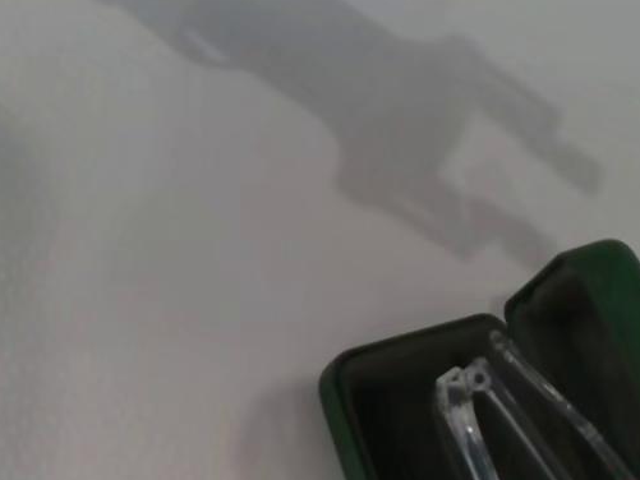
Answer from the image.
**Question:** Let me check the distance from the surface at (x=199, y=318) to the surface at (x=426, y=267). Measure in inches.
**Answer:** 3.2 inches

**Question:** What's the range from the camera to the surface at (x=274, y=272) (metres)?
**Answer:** 0.253 metres

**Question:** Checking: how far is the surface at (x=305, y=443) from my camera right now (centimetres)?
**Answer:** 23.3 centimetres

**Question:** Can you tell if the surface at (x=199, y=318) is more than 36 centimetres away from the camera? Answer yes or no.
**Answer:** no

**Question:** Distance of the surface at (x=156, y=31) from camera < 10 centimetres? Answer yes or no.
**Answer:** no

